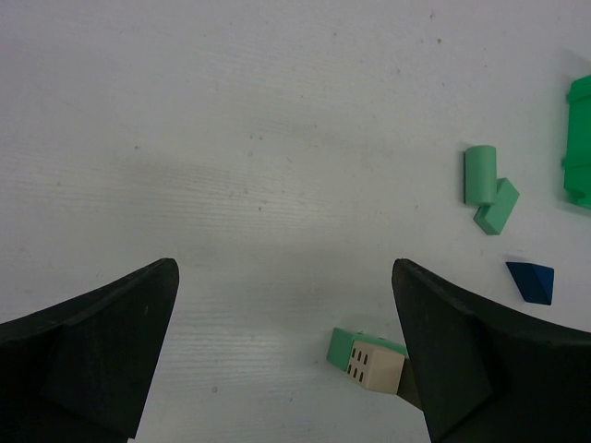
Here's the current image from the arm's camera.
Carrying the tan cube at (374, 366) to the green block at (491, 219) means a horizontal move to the right in the frame.
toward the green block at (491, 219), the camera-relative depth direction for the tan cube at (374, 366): farther
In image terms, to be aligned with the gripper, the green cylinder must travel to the left.
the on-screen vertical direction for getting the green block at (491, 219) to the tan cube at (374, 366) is down
